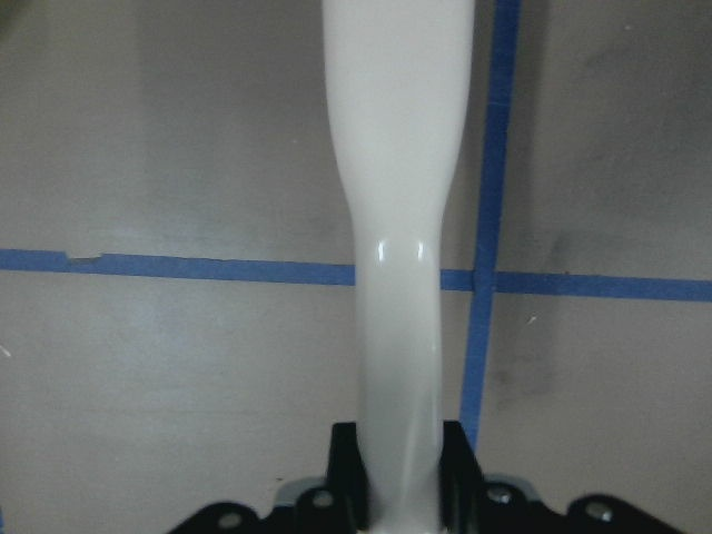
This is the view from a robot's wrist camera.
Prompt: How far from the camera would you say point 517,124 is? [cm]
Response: 21.5 cm

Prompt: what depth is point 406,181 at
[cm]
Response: 13.6 cm

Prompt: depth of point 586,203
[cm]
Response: 22.3 cm

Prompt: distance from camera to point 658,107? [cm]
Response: 21.3 cm

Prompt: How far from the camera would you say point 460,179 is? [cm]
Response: 22.2 cm

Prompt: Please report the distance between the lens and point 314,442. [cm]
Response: 25.5 cm

